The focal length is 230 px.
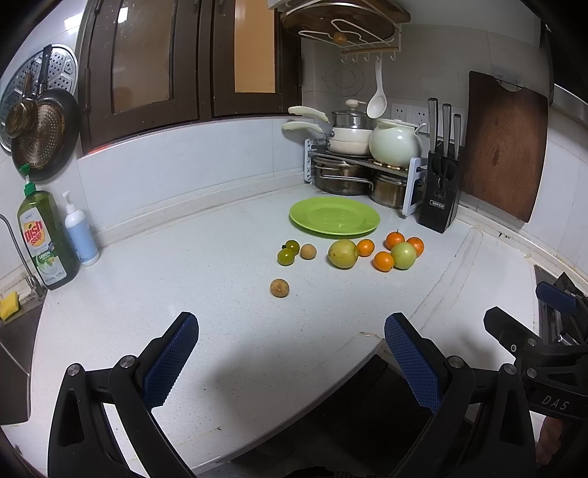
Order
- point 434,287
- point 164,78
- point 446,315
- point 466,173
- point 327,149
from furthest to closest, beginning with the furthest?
point 327,149 > point 466,173 > point 164,78 > point 434,287 > point 446,315

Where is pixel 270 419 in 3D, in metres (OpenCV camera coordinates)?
(-0.020, 0.165, 0.173)

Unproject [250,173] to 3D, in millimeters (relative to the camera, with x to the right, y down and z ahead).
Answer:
(-130, -240, 676)

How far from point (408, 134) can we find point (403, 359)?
583 millimetres

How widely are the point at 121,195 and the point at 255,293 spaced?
44.7 centimetres

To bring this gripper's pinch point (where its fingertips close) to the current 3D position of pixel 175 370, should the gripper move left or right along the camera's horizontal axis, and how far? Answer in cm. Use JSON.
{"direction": "left", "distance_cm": 4.8}

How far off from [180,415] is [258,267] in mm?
269

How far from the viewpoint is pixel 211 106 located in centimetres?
55.0

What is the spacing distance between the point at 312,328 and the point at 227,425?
15.9cm

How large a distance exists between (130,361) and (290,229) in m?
0.459

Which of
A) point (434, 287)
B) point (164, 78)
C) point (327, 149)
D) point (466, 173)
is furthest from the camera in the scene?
point (327, 149)

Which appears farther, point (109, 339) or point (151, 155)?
point (151, 155)

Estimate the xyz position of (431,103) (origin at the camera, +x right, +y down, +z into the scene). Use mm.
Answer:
(304, -316, 342)

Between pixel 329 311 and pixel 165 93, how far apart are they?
68.3 centimetres

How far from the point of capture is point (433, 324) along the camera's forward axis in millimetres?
264

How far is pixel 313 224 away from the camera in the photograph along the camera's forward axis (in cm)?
51.6

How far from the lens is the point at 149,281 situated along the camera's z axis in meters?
0.348

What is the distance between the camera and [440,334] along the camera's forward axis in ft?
0.810

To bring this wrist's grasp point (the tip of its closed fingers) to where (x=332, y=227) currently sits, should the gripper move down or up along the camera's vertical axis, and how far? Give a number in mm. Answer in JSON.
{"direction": "up", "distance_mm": 86}

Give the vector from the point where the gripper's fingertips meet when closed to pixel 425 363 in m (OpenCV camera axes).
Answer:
(0.049, 0.006, -0.067)

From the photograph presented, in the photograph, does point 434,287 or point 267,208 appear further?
point 267,208

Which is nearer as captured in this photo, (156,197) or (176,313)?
(176,313)

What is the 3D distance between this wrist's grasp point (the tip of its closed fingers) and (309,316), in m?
0.175

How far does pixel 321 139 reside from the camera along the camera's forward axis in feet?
2.450

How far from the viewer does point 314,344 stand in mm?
254

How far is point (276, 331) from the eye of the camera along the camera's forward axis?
0.272m

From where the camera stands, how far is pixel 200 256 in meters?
0.418
